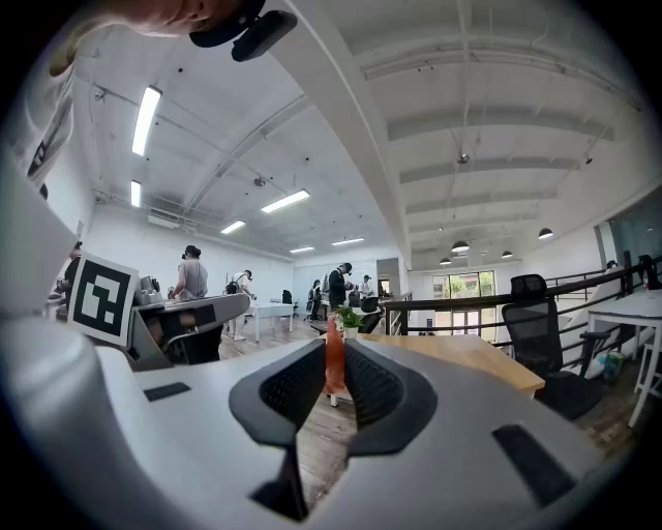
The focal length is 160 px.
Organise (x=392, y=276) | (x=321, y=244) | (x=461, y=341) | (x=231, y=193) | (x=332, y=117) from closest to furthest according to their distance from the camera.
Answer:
(x=332, y=117) → (x=461, y=341) → (x=231, y=193) → (x=392, y=276) → (x=321, y=244)

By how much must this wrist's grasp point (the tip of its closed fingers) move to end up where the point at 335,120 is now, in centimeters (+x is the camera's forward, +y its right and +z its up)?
(69.0, 1.5, 96.1)

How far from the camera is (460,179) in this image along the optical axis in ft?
10.04

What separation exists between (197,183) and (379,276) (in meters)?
6.61

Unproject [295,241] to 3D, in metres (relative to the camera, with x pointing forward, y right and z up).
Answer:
(7.149, -1.822, 1.004)

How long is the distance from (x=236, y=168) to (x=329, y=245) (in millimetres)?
4649

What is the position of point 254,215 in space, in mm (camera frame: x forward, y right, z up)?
(4976, -2750, 1643)

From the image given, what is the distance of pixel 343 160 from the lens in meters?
2.96

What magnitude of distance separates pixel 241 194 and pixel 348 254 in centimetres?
447.0

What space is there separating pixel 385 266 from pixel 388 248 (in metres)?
0.72

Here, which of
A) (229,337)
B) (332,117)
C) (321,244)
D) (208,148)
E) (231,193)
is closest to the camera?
(332,117)

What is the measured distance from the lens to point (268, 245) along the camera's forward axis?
6464 mm

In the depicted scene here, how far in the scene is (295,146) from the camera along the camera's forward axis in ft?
8.24

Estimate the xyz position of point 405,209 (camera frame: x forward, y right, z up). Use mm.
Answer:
(4723, 2336, 1752)

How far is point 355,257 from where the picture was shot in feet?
21.16

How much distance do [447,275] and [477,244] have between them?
6.533ft

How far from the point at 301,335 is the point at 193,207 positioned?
484.5 centimetres

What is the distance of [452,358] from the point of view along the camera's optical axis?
0.68 metres

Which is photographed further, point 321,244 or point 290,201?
point 321,244

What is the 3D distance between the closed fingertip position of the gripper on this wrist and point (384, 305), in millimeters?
1399

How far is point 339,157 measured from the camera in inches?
112.63

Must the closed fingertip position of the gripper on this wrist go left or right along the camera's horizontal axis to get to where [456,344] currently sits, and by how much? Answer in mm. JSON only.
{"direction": "right", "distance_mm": 871}

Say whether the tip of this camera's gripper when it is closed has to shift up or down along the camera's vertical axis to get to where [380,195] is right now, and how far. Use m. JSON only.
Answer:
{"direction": "up", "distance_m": 0.817}

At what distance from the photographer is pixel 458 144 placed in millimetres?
2146

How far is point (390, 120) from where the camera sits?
1.94 meters

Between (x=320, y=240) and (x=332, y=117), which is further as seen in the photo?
(x=320, y=240)

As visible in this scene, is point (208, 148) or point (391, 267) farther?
point (391, 267)
